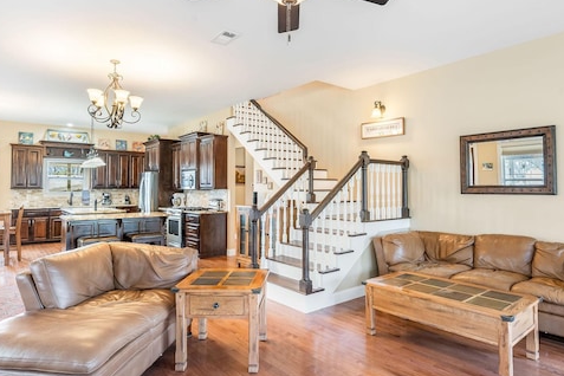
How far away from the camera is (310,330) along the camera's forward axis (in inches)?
137

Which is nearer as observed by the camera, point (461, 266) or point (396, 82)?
point (461, 266)

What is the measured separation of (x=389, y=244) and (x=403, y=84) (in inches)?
94.1

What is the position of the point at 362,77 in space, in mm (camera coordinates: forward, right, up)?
(5256, 1171, 1613)

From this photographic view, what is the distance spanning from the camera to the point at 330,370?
8.94ft

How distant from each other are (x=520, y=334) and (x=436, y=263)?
164 cm

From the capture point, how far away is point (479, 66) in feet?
14.4

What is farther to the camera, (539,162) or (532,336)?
(539,162)

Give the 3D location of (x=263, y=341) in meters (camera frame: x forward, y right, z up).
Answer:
(3.23, -0.16, -1.34)

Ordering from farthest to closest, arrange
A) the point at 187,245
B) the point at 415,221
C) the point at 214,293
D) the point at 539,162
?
the point at 187,245, the point at 415,221, the point at 539,162, the point at 214,293

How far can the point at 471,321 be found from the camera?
8.78 ft

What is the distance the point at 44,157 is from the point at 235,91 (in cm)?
577

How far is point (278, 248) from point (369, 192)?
1.46m

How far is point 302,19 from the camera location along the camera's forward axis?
3.42m

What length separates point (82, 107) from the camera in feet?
23.2

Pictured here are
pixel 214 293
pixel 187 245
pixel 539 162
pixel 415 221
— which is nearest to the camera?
pixel 214 293

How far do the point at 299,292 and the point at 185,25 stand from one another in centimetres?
302

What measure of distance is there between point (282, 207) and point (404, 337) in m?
2.48

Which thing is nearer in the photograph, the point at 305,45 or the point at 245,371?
the point at 245,371

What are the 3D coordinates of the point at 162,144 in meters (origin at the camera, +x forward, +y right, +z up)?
(8.67, -2.83, 1.03)

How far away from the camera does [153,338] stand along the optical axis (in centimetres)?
254

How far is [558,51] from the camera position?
378 cm

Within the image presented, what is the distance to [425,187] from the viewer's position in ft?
16.4
